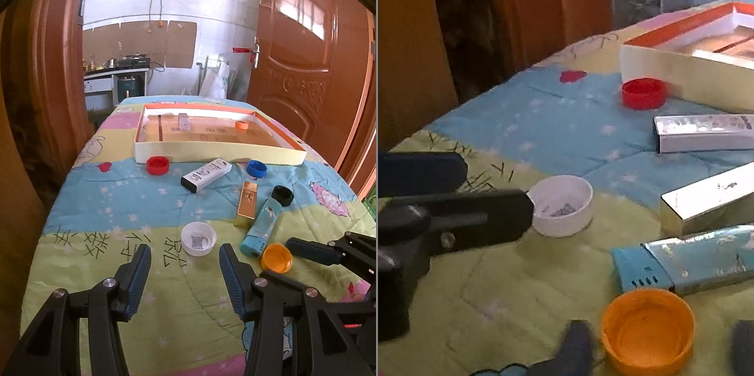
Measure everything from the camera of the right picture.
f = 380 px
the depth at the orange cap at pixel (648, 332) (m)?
0.118

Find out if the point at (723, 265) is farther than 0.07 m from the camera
Yes

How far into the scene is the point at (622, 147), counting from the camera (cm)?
21.4

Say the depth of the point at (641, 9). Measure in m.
1.996

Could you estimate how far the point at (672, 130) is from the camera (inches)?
8.0

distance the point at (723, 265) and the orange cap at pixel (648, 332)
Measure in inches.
1.4

